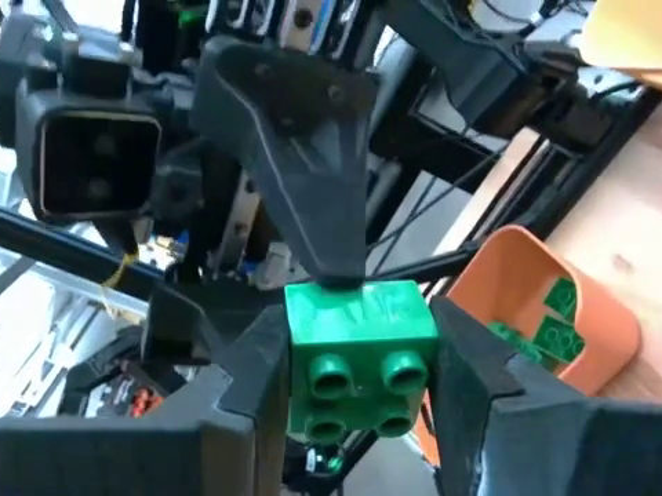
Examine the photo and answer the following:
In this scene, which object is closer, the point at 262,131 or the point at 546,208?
the point at 262,131

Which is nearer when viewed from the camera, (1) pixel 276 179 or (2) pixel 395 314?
(2) pixel 395 314

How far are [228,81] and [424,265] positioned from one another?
0.41 metres

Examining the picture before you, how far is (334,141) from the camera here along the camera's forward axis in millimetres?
138

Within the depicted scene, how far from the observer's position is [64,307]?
3.70 metres

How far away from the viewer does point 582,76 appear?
48.3 cm

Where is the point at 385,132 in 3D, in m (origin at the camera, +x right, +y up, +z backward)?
(0.091, 0.196, -0.773)

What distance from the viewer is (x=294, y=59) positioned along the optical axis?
5.34 inches

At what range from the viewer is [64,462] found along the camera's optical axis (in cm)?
3.3

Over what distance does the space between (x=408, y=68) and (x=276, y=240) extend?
60.1 cm

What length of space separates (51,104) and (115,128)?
0.02m

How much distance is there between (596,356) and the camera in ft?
1.07

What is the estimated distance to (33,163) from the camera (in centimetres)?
14.6

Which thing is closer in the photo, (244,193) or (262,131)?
(262,131)

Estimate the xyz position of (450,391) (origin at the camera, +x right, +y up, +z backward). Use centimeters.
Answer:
(1.9, -2.3, -7.4)

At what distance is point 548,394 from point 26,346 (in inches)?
172.77

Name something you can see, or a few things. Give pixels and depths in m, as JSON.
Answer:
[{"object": "small green block", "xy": [355, 363], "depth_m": 0.091}]

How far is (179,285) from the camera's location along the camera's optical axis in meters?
0.17
